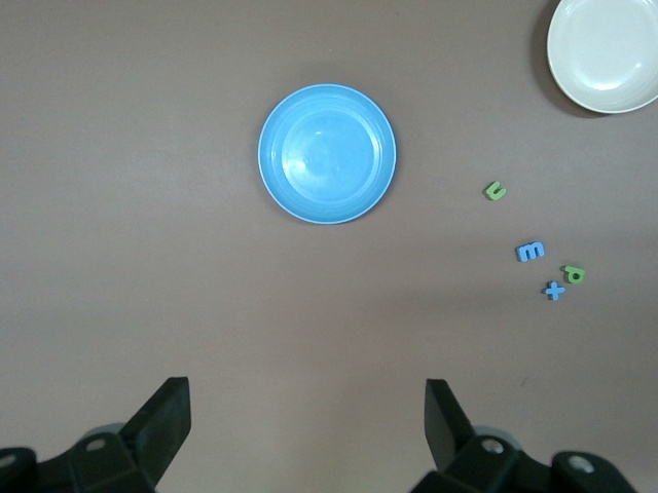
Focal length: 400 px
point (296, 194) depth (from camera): 60 centimeters.
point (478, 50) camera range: 58 centimeters.
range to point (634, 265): 62 centimeters.
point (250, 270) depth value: 62 centimeters.
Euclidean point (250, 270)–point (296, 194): 14 centimeters.
